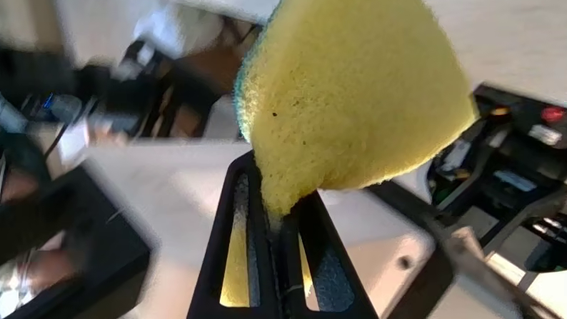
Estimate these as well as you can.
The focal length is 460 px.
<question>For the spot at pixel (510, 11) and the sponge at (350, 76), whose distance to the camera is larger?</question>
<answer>The spot at pixel (510, 11)</answer>
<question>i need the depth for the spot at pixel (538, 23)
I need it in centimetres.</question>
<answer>27 cm</answer>
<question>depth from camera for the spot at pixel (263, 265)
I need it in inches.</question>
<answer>4 in</answer>
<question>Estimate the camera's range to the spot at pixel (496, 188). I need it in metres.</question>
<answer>0.97 m</answer>
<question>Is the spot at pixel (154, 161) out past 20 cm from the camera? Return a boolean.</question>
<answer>True</answer>
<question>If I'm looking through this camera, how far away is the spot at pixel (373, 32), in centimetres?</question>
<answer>13 cm</answer>
